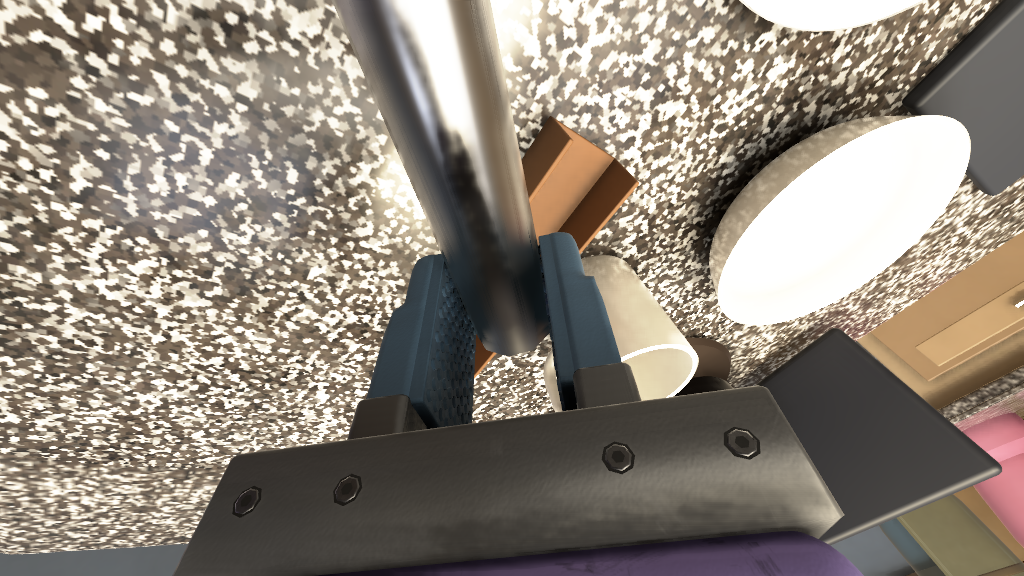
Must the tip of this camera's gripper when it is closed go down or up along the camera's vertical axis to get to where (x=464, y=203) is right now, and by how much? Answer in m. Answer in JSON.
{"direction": "up", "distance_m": 0.019}

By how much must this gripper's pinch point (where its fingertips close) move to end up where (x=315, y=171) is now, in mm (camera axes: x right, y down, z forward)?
(-104, -63, 81)

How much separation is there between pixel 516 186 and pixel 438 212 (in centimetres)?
2.0

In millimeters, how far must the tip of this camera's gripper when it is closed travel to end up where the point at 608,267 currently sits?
177

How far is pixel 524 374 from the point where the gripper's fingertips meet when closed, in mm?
279

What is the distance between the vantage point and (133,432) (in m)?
0.316

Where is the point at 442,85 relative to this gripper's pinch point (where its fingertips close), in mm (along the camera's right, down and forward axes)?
(-10, -37, -60)

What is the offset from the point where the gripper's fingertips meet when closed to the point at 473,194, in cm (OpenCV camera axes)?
(-0.6, -2.1, -4.4)

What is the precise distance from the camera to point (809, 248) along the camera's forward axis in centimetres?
34.3

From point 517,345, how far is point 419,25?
91mm

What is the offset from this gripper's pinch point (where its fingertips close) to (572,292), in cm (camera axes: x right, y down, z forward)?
(1.7, 0.1, -3.6)

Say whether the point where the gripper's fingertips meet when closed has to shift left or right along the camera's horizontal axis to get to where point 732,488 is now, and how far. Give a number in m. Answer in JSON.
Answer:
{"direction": "right", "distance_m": 0.032}

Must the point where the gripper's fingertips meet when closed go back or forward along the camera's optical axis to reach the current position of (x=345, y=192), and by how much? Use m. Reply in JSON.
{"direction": "forward", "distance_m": 0.093}

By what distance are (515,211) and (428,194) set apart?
0.021 meters

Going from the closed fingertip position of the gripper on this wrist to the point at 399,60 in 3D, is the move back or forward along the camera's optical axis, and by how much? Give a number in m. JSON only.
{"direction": "back", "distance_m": 0.064}

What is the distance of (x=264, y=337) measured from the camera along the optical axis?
0.925 ft

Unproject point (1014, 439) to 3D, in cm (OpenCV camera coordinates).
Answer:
(147.2, 44.4, 114.7)

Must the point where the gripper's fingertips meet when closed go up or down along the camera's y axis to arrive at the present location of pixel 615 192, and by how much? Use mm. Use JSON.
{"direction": "up", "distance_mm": 58}

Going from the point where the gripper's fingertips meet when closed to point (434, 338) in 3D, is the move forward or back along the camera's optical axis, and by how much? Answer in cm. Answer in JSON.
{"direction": "back", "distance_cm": 3.5}

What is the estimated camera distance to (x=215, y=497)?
0.219 ft
